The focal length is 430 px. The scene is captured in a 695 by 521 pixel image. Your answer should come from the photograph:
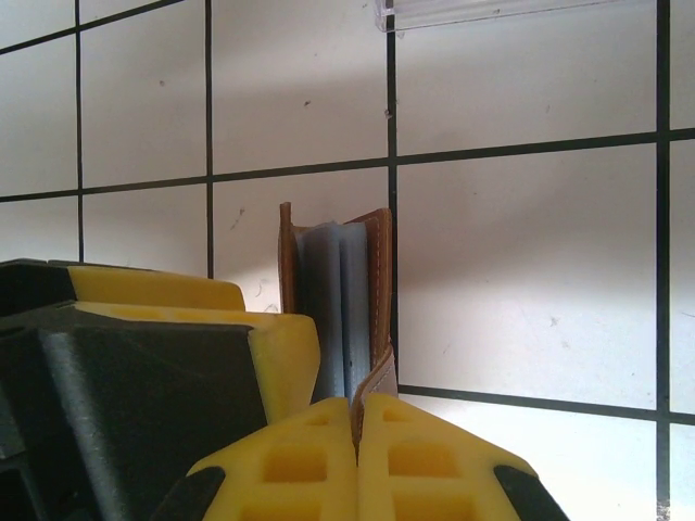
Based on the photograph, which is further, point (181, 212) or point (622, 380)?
point (181, 212)

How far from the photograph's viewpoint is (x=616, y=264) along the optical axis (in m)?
0.157

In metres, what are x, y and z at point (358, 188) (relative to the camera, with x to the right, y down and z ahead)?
(0.005, -0.035, 0.195)

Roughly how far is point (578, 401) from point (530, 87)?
123 millimetres

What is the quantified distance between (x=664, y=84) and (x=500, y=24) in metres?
0.064

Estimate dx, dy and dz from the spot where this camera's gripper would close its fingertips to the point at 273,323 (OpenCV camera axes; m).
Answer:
(-0.020, -0.020, 0.013)

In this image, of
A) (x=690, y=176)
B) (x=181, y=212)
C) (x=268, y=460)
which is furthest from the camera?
(x=181, y=212)

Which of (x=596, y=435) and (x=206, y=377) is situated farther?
(x=596, y=435)

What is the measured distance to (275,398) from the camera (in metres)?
0.098

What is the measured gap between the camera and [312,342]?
0.122 meters

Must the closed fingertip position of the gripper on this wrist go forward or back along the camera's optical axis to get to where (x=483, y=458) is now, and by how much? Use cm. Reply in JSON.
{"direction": "back", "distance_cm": 2.8}

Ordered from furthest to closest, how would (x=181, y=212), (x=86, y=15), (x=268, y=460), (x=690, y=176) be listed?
1. (x=86, y=15)
2. (x=181, y=212)
3. (x=690, y=176)
4. (x=268, y=460)

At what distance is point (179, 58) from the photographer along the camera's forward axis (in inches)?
9.14

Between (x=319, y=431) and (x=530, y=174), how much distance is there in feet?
0.449

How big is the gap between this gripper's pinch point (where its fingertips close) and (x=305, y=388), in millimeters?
24

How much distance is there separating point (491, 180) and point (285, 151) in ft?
0.321

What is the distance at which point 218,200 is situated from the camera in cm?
22.4

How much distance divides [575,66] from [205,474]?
0.591 ft

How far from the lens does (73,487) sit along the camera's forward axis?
86 millimetres

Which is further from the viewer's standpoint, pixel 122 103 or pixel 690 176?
pixel 122 103

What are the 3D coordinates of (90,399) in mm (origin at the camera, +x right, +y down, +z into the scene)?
(-49, 26, 82)

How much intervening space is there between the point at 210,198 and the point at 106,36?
12.6 cm

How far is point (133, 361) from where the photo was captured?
8.6 cm

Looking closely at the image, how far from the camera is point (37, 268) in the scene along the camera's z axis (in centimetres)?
13.3

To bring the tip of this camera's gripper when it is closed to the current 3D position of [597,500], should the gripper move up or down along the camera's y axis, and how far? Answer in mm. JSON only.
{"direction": "down", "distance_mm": 55}

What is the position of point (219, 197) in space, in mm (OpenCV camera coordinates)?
(-66, -36, 224)

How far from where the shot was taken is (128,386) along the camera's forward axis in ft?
0.280
